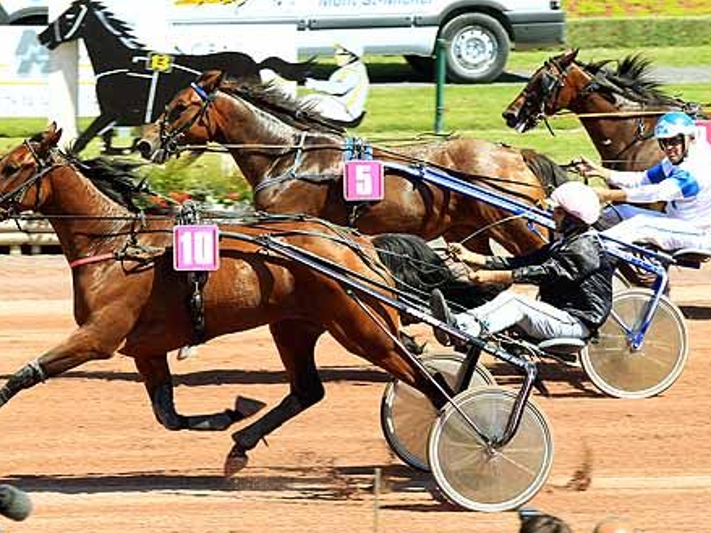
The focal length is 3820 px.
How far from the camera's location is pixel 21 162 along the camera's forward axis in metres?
20.0

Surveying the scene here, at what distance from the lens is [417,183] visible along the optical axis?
973 inches

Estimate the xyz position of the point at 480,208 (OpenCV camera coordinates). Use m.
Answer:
(0.81, -0.38, 24.94)

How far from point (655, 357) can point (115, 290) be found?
16.2 ft

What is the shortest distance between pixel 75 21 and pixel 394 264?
14.4 metres

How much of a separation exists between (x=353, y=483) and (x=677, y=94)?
24870 mm

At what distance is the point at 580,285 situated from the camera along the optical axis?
64.1ft

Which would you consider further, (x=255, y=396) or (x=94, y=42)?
(x=94, y=42)

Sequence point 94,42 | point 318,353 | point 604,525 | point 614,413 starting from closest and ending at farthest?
point 604,525, point 614,413, point 318,353, point 94,42

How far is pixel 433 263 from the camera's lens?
812 inches

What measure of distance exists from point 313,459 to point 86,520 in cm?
286

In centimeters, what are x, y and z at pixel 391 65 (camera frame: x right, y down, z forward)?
(48, -272, 5189)

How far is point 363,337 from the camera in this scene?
1909cm

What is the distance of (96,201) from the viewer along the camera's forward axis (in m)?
20.0

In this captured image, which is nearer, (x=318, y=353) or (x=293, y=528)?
(x=293, y=528)

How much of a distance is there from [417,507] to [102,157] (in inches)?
122

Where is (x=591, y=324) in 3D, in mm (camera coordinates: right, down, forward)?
(1210, 298, 19562)

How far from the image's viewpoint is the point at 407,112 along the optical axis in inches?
1696

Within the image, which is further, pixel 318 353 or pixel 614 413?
pixel 318 353

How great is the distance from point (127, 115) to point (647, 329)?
42.2ft

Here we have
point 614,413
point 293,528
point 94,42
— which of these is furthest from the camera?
point 94,42

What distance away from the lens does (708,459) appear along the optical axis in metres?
20.7

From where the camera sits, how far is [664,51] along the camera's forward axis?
53.5m
